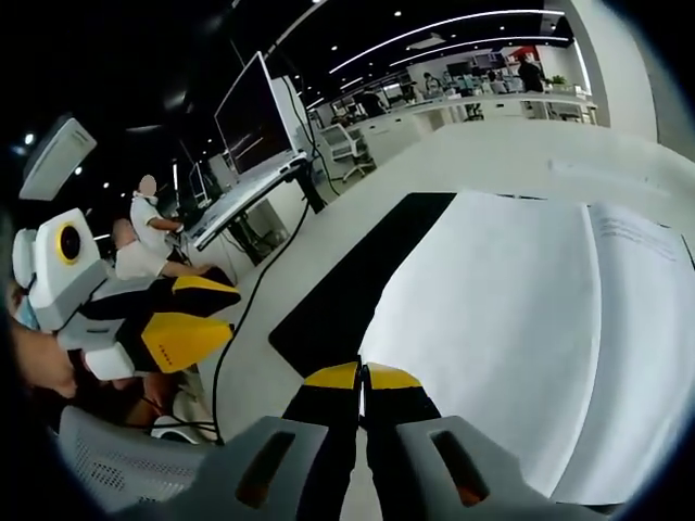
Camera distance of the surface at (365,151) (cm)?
284.1

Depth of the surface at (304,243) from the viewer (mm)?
396

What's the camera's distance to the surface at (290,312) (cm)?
26.4

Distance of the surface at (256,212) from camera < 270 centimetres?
Yes.

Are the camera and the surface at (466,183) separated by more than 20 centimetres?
Yes.

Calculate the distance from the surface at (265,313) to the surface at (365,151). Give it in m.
3.032

